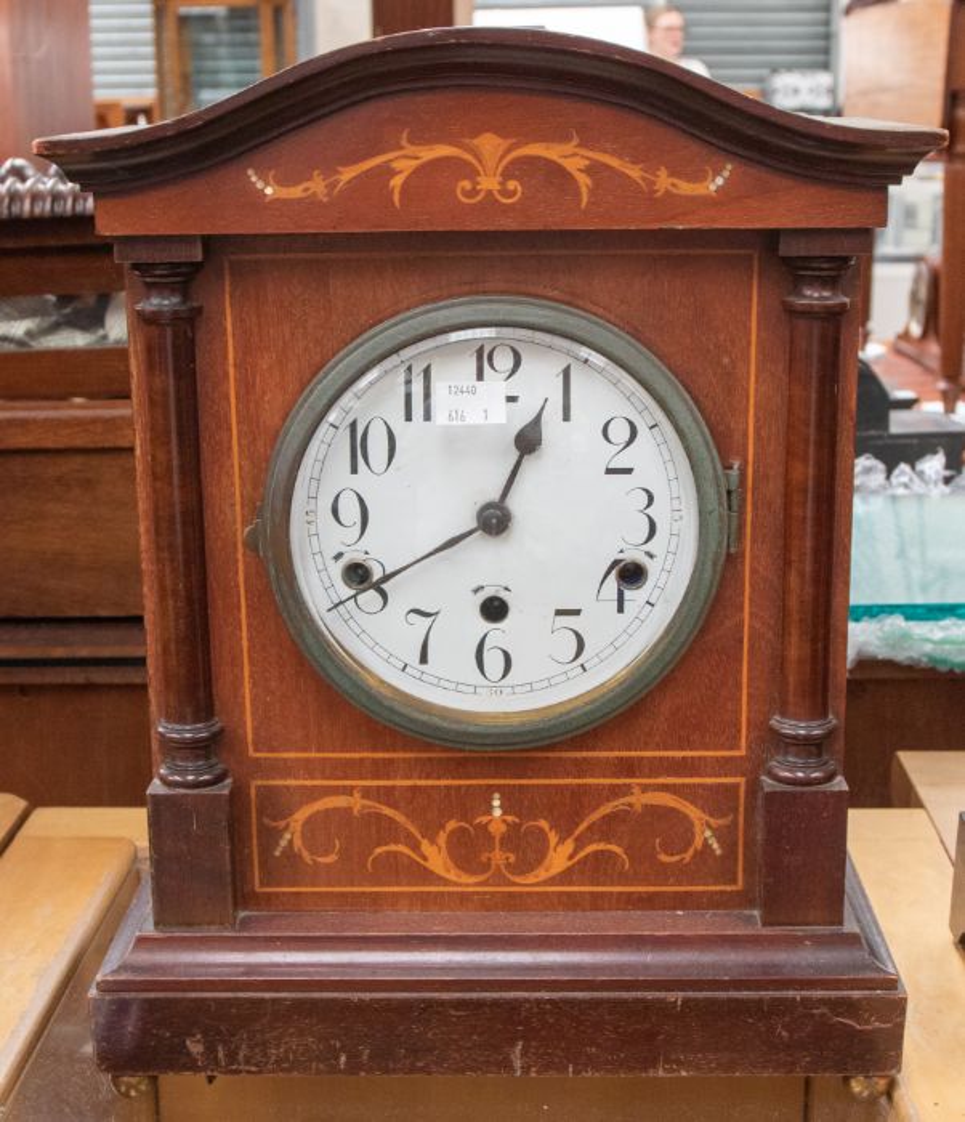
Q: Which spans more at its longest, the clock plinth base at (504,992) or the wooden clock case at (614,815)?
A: The wooden clock case, in real size.
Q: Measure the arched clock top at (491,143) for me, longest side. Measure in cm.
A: Approximately 30.5 cm.
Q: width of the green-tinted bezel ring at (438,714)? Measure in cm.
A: The green-tinted bezel ring at (438,714): about 16.1 cm.
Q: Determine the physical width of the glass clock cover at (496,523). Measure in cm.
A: 15.7 cm wide.
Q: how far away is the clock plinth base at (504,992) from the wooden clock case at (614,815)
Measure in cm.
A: I get 7.5 cm.
